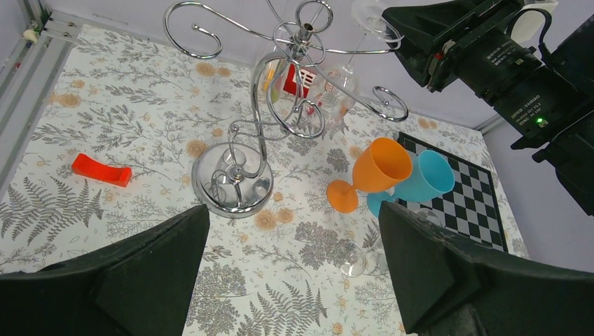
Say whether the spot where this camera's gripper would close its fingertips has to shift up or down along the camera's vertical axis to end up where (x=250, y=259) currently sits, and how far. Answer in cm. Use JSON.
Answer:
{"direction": "down", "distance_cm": 12.9}

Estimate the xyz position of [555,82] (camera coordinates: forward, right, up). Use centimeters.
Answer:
(27.1, 23.4, 8.1)

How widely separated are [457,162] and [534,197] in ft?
0.79

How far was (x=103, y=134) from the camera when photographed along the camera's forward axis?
50.3cm

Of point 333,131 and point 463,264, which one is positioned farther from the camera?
point 333,131

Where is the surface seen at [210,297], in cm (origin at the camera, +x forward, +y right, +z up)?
(45.5, -13.4, -19.1)

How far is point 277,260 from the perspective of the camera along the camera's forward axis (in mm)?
521

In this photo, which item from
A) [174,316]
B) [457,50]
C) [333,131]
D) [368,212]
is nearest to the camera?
[174,316]

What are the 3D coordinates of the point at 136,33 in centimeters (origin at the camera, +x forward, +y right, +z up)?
(62.5, -33.9, 28.8)

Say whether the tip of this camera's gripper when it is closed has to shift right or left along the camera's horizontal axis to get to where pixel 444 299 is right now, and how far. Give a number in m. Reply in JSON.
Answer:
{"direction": "right", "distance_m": 0.043}

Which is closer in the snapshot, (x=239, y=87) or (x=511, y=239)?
(x=239, y=87)

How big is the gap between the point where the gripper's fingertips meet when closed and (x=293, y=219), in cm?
42.6

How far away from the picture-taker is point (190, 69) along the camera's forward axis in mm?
636

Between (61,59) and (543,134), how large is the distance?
736mm

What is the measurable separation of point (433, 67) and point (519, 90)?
8.3cm

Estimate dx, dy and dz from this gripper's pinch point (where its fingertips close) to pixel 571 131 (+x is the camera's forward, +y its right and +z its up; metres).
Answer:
(0.115, 0.245, 0.054)

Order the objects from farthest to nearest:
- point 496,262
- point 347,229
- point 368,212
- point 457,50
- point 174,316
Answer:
point 368,212, point 347,229, point 457,50, point 174,316, point 496,262

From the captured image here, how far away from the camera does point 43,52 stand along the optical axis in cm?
54.4

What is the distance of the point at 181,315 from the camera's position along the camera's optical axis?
4.48 inches

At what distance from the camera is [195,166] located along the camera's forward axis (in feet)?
1.74

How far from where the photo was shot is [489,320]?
0.209 ft

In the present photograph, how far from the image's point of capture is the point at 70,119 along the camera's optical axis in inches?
19.43

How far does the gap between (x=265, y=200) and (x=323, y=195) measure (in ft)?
0.44

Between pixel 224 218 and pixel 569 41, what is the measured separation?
1.587 feet

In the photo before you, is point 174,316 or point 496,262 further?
point 174,316

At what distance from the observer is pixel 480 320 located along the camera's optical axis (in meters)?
0.07

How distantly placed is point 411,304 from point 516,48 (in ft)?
0.98
